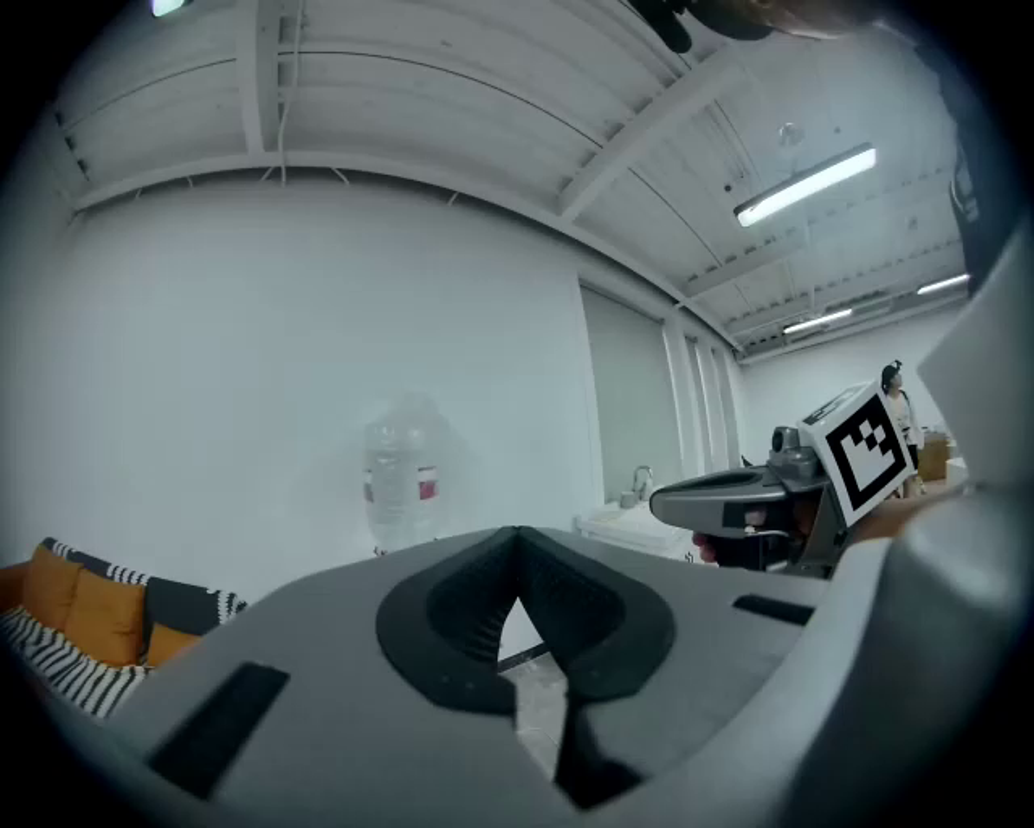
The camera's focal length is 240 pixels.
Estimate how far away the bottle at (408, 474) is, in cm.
75.0
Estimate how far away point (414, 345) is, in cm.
104.0
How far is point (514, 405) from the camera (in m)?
1.23
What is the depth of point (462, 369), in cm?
112.9
